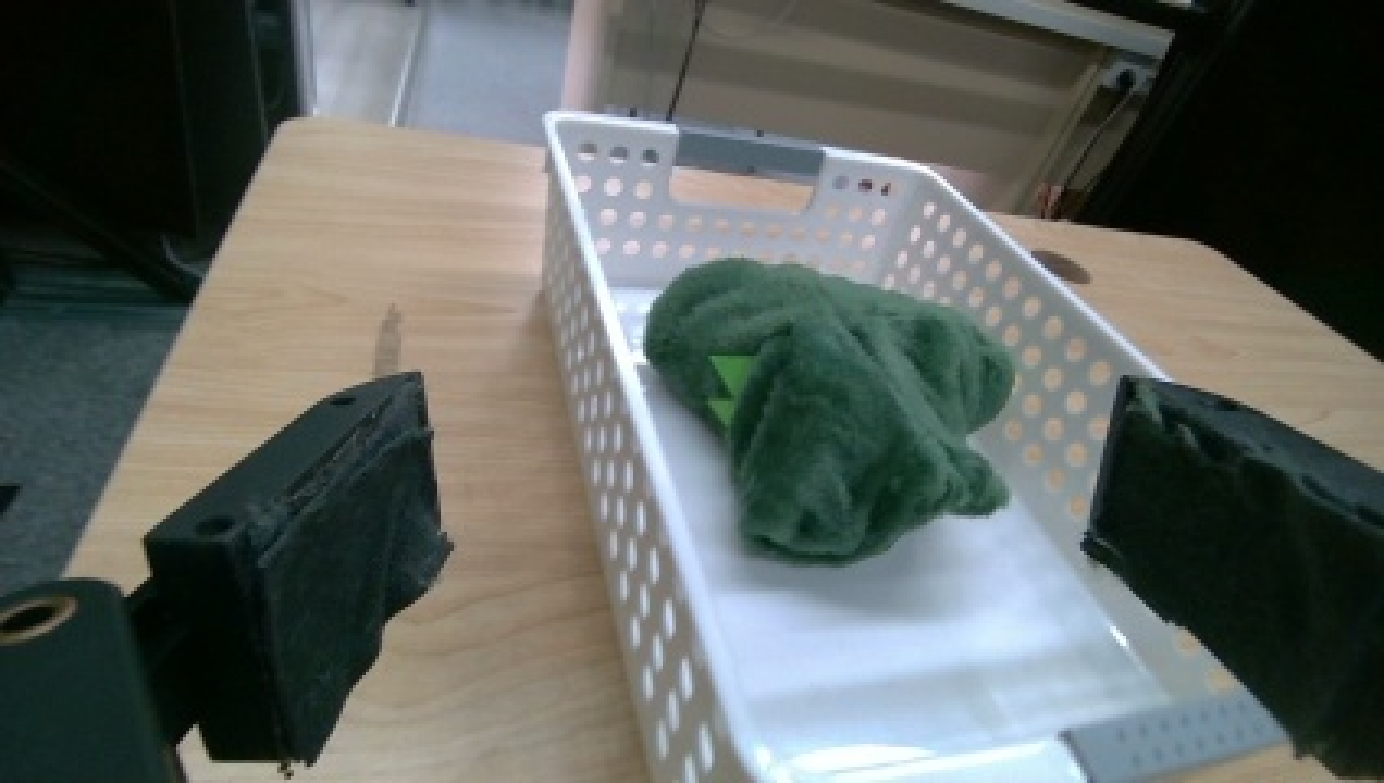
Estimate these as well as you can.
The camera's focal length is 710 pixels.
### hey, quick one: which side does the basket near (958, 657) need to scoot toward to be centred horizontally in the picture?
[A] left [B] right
A

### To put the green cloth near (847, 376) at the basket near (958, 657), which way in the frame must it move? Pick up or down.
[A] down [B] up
A

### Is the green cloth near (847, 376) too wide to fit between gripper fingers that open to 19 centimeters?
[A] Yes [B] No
B

